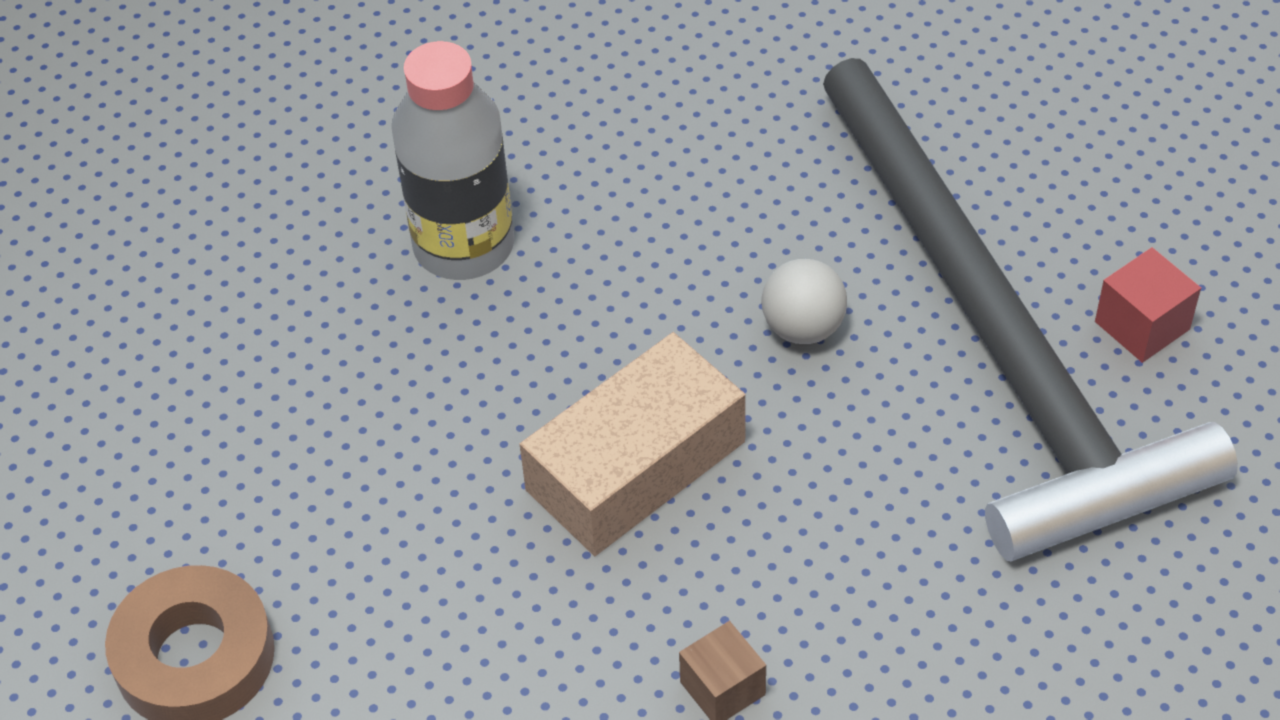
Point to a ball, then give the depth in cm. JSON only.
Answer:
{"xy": [804, 301], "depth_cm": 101.8}

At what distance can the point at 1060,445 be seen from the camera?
0.986 meters

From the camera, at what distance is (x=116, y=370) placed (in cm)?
105.2

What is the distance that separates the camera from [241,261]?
1.090 metres

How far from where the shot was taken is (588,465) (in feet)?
3.162

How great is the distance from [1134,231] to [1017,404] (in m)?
0.122

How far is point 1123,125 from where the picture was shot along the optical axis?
3.692ft

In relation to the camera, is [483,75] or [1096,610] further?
[483,75]

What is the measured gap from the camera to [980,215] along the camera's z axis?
1.092m

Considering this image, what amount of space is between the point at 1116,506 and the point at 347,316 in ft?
1.217

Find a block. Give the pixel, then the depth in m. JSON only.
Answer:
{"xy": [1147, 304], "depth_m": 1.016}

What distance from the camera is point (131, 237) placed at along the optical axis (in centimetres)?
110.1

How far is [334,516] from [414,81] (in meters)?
0.198

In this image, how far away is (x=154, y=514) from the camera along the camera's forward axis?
1002 millimetres

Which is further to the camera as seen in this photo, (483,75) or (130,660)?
(483,75)

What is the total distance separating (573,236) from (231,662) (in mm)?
282

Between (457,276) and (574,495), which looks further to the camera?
(457,276)

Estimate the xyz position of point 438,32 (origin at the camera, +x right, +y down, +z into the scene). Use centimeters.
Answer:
(-10.7, -17.4, 118.1)

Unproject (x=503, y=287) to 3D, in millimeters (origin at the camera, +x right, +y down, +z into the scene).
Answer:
(-66, -35, 1075)
